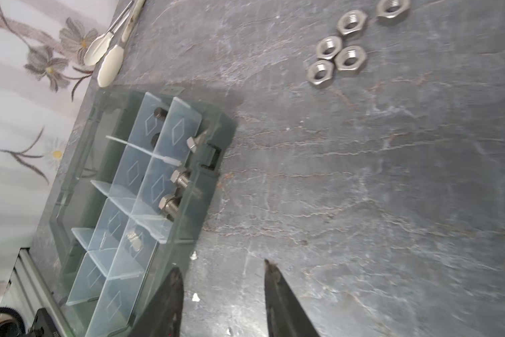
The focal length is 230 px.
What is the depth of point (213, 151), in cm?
25.5
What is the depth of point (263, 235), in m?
0.23
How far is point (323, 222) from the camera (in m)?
0.20
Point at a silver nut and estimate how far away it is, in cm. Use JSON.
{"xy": [319, 71], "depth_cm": 23.7}
